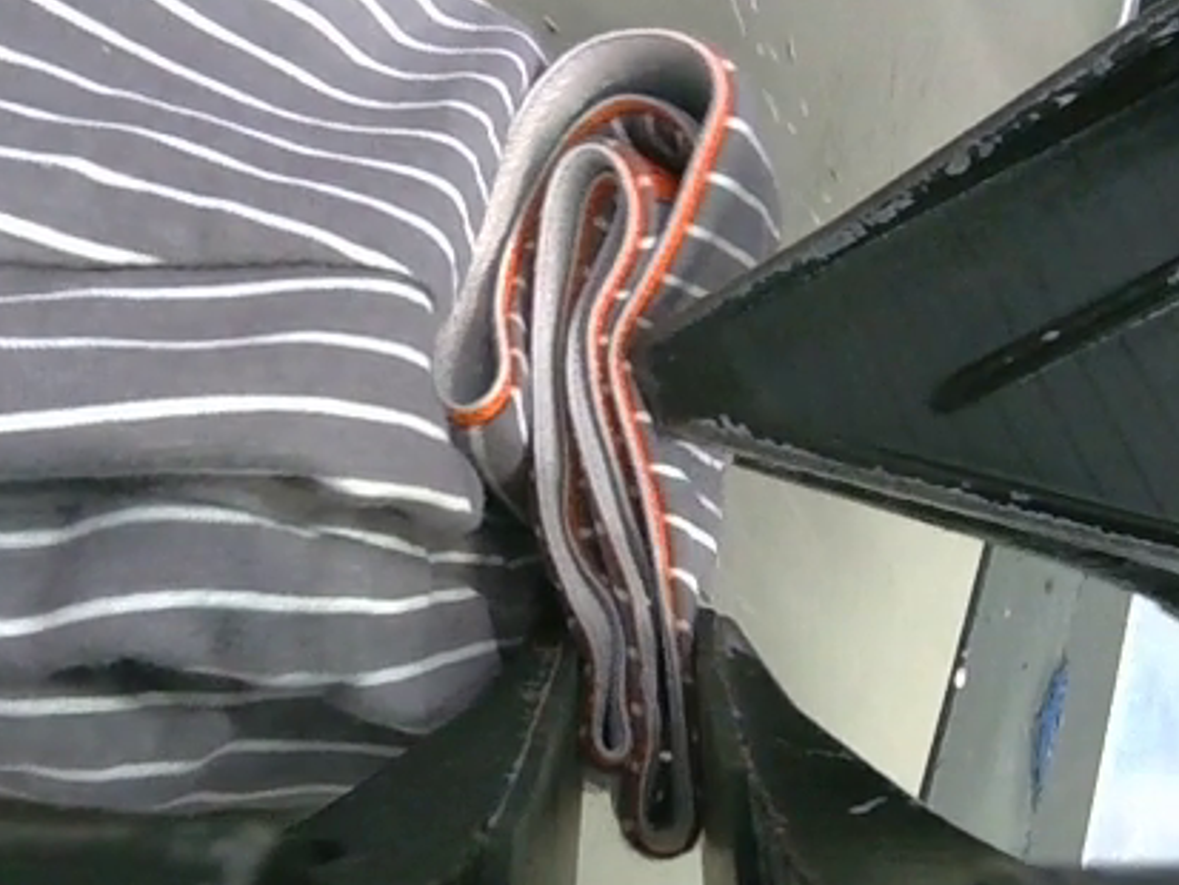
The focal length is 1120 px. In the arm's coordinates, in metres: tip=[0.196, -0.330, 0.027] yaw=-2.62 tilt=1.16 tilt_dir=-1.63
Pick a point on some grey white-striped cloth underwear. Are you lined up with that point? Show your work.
Grey white-striped cloth underwear: pixel (72, 244)
Where the gripper would land if lowered vertically: (552, 636)
Error right in the picture: about -0.070 m
Error up in the picture: about 0.043 m
Picture right, in the arm's axes = (cos(yaw), sin(yaw)) = (cos(-2.62), sin(-2.62)) = (-0.867, -0.498)
Picture up, in the arm's axes = (-sin(yaw), cos(yaw)) = (0.498, -0.867)
Move = error right * picture right + error up * picture up = -0.070 * (-0.867, -0.498) + 0.043 * (0.498, -0.867) = (0.082, -0.002) m
New position = tip + move = (0.196, -0.330) + (0.082, -0.002) = (0.278, -0.332) m
Length of the move = sqrt(0.082^2 + (-0.002)^2) = 0.082 m
Lined up (within 0.02 m)? 0.082 >= 0.02, so no
